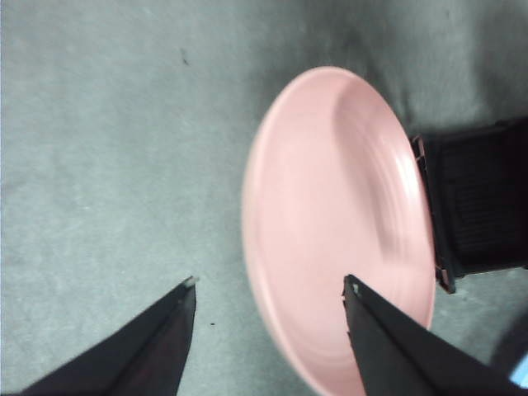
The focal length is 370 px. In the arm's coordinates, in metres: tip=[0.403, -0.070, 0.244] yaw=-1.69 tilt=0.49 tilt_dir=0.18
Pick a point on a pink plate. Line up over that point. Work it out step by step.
Pink plate: pixel (334, 204)
Going straight down, the gripper lands at: (300, 266)
Error right in the picture ≈ 0.022 m
Error up in the picture ≈ 0.041 m
Picture right, in the arm's axes = (cos(yaw), sin(yaw)) = (cos(-1.69), sin(-1.69)) = (-0.119, -0.993)
Picture up, in the arm's axes = (-sin(yaw), cos(yaw)) = (0.993, -0.119)
Move = error right * picture right + error up * picture up = 0.022 * (-0.119, -0.993) + 0.041 * (0.993, -0.119) = (0.038, -0.027) m
Target = tip + move = (0.403, -0.070) + (0.038, -0.027) = (0.441, -0.097) m
Length of the move = sqrt(0.038^2 + (-0.027)^2) = 0.047 m
Lined up to begin with (within 0.02 m)? 0.047 >= 0.02, so no
